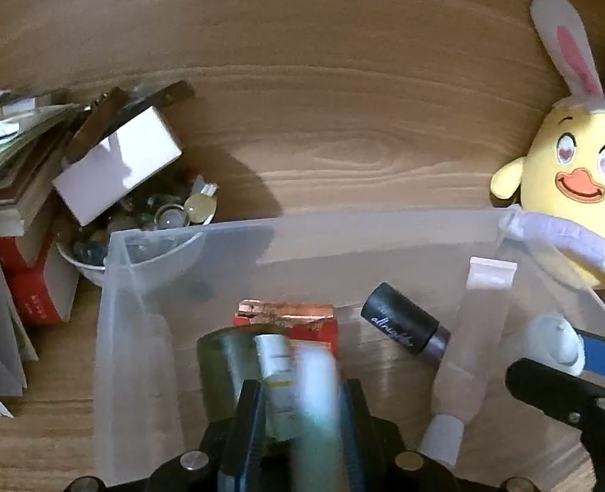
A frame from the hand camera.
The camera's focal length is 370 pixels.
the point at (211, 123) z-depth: 26 cm.
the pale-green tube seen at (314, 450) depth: 11 cm.
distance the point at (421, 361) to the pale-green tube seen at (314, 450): 12 cm.
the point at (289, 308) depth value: 20 cm.
